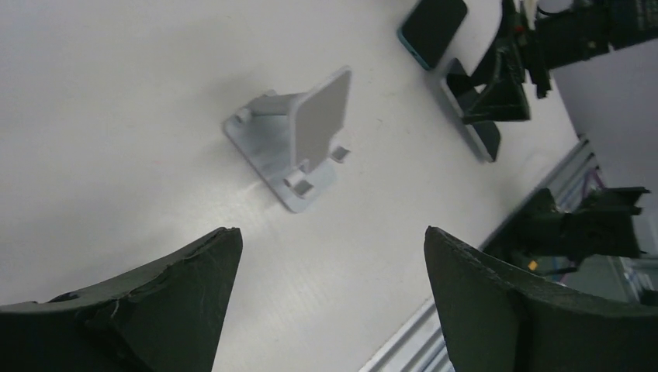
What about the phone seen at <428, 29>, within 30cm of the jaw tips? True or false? false
